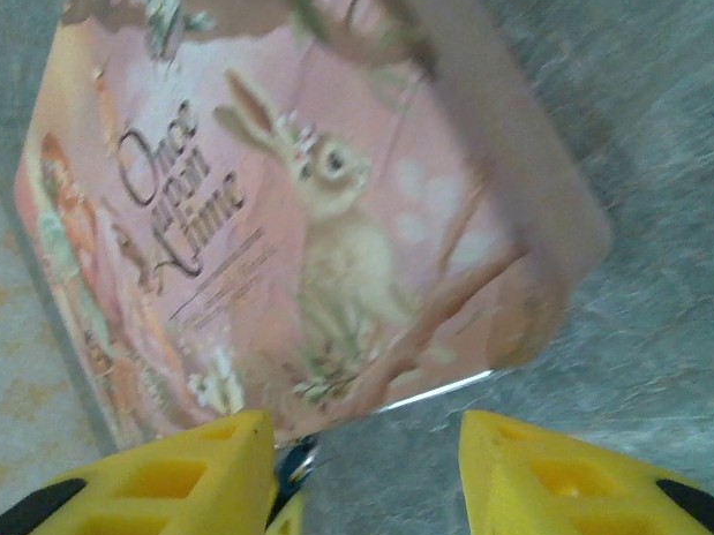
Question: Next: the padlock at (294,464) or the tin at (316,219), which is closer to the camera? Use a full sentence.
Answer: Of the tin at (316,219) and the padlock at (294,464), the one nearer the lens is the tin.

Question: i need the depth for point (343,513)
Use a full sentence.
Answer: The camera is separated from point (343,513) by 10.9 in.

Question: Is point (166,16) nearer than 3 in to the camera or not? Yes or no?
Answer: No

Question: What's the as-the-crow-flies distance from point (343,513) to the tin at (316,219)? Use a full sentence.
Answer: The 3D distance between point (343,513) and the tin at (316,219) comes to 9.1 in.

